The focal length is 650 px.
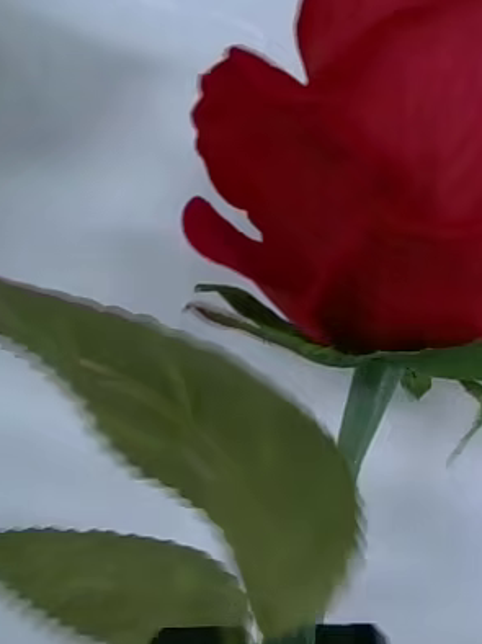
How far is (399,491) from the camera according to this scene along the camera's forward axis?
0.536 feet

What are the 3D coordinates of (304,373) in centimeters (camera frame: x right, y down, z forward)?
(1.6, 1.3, 16.1)

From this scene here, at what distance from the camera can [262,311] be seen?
15.8 cm

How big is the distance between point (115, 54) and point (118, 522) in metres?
0.125

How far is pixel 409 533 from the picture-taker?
16.4 cm

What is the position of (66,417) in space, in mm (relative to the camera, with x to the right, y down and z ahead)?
(-48, 26, 178)

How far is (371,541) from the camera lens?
16.6 cm

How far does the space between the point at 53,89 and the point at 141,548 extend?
12.5cm

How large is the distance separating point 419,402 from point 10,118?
131mm

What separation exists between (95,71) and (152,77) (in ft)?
0.052

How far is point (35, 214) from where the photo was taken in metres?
0.174

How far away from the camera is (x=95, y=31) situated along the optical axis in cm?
16.7

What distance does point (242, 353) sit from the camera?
0.165m

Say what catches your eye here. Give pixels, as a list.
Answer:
- bloom (419,167)

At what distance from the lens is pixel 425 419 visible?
6.32 inches
